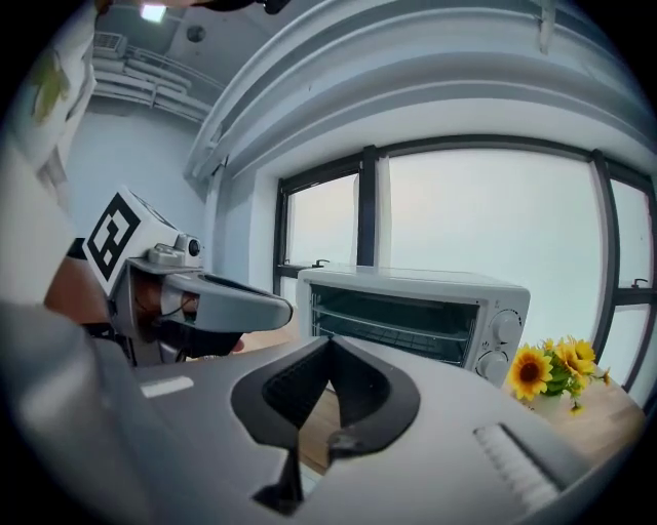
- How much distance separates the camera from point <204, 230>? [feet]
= 4.5
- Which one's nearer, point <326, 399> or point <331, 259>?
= point <326, 399>
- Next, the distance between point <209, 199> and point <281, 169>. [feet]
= 3.0
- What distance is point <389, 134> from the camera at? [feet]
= 2.4
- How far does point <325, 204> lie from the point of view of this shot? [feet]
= 4.0
